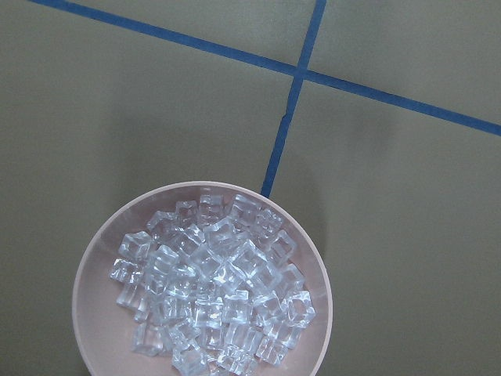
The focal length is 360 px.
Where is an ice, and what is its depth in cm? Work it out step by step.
Pixel: (136, 244)
Endpoints: (129, 259), (143, 231)
Apparent size = √((143 - 129)² + (259 - 231)²) = 31 px
Physical size ≈ 2.7 cm
Depth = focal length × physical size / apparent size = 360 × 2.7 / 31 = 31.4 cm
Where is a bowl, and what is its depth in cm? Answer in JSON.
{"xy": [103, 325], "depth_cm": 31.3}
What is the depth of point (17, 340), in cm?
38.2
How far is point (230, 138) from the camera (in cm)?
37.0
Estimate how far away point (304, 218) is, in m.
0.373
